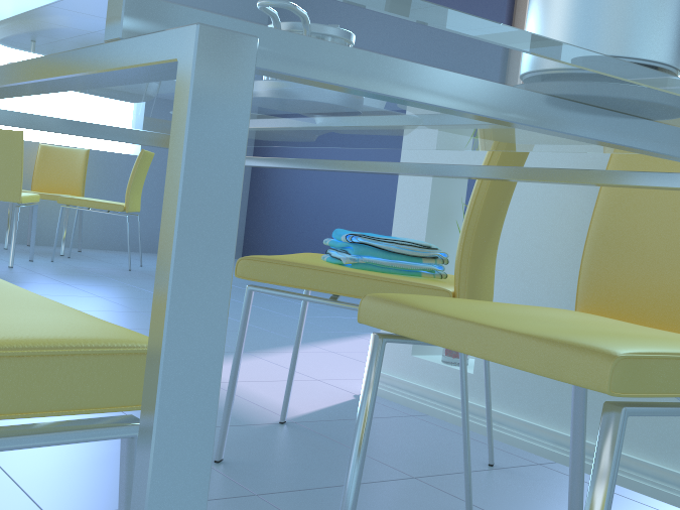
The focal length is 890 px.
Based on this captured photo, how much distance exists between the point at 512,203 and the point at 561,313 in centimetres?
90

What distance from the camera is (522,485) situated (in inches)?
68.3

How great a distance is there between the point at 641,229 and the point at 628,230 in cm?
2

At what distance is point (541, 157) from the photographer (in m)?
2.04

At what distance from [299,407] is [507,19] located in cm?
356

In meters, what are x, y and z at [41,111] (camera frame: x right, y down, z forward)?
(-0.45, -0.22, 1.32)

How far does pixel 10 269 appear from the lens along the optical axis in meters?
4.37

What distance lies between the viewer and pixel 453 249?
2.38 m

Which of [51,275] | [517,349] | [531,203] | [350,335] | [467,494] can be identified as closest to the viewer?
[517,349]

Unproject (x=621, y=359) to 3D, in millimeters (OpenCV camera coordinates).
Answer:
(256, 95, 840)

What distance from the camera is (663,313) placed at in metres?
1.25

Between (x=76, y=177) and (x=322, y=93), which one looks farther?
(x=76, y=177)

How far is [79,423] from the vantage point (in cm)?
56

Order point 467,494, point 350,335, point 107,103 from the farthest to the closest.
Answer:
point 350,335, point 467,494, point 107,103

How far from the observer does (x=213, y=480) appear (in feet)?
4.97

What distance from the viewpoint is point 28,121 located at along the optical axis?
1.38 m

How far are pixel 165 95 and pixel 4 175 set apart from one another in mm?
3860

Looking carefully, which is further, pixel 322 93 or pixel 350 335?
pixel 350 335

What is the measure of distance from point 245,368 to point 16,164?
2476 mm

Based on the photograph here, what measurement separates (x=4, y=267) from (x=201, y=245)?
436 cm

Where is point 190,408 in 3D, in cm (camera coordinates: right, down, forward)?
(-7, 7, 40)

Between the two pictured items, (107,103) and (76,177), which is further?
(76,177)

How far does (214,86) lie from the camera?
1.26ft
